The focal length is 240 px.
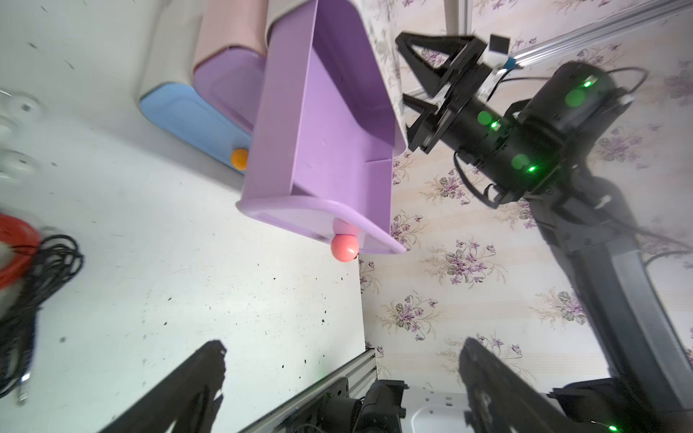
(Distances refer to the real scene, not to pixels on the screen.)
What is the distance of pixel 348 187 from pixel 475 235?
1.849 ft

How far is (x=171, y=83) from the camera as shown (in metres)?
0.204

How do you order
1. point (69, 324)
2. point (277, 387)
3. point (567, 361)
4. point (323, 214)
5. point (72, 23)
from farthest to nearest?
point (567, 361) > point (277, 387) > point (72, 23) > point (69, 324) > point (323, 214)

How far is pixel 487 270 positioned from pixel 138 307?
0.726 meters

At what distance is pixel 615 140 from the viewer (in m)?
0.602

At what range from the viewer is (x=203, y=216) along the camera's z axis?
0.275 metres

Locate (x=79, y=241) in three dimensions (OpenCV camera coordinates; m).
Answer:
(-0.195, 0.020, 0.180)

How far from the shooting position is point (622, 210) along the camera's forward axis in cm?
21.1

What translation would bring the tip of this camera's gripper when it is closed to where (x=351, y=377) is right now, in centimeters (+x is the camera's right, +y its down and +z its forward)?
(2.1, 28.5, 43.4)

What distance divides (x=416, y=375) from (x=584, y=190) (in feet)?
2.051

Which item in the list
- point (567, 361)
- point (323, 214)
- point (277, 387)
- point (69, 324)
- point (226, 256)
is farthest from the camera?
point (567, 361)

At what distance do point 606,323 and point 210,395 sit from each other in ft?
1.112

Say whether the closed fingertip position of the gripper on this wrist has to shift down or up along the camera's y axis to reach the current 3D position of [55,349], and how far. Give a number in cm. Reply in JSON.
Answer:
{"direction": "down", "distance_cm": 3.5}

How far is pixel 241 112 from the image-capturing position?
0.228 metres

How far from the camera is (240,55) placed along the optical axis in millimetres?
175

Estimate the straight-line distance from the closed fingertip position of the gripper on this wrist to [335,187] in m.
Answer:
0.168

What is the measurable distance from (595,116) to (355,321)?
21.47 inches

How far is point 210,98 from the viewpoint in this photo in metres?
0.211

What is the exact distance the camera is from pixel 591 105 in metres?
0.217

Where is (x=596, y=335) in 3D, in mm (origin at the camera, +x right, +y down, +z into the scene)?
(265, 119, 251)

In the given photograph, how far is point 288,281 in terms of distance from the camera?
0.393 meters

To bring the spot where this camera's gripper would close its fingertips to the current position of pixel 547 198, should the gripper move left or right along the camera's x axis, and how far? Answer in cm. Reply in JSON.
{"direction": "right", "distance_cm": 20.0}

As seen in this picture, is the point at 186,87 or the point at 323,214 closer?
the point at 323,214

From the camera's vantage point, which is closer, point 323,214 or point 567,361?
point 323,214

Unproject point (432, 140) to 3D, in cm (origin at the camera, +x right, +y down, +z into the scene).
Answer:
(10.7, -8.0, 28.5)

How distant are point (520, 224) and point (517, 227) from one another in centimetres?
1.1

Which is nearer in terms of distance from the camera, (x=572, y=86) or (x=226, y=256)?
(x=572, y=86)
